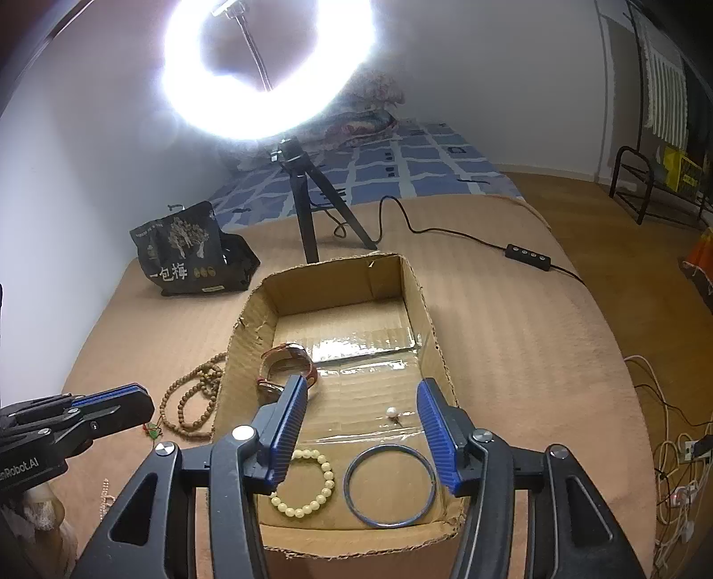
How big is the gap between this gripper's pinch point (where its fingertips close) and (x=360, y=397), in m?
0.121

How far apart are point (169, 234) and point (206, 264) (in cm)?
9.0

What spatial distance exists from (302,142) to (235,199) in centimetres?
39.4

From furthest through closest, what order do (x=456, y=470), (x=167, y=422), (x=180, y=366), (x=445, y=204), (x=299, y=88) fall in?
(x=445, y=204), (x=180, y=366), (x=167, y=422), (x=299, y=88), (x=456, y=470)

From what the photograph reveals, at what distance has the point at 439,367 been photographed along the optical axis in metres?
0.191

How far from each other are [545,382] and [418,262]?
8.90 inches

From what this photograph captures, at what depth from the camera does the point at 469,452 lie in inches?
2.79

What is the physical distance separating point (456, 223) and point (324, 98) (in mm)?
292

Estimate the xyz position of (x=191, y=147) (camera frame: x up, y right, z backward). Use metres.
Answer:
(0.619, -0.638, -0.762)

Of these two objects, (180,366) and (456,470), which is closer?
(456,470)

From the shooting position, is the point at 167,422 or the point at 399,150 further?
the point at 399,150

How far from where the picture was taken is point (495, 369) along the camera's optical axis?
237 millimetres

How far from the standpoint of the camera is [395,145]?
0.868 metres

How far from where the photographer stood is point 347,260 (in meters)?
0.287

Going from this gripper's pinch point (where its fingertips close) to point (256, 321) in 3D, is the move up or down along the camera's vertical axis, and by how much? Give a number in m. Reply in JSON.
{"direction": "up", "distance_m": 0.024}

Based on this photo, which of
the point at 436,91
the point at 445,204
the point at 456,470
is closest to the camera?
the point at 456,470

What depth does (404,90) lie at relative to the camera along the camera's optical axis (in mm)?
1076

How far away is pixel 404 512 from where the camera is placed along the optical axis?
0.161 meters

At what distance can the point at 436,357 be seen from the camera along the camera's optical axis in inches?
7.75

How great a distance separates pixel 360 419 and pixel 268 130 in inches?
12.66

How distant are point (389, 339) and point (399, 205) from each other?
1.015 ft

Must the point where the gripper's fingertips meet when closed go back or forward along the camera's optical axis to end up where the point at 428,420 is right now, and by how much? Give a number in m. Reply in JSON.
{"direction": "back", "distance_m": 0.032}

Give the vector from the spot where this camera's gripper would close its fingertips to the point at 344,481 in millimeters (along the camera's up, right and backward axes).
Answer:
(-99, -13, -56)

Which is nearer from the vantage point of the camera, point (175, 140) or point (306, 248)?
point (306, 248)

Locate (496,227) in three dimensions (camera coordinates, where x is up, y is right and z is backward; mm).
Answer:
(136, 227, -399)

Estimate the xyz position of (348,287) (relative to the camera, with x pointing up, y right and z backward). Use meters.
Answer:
(0.024, -0.012, -0.309)

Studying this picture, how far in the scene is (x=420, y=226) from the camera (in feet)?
1.398
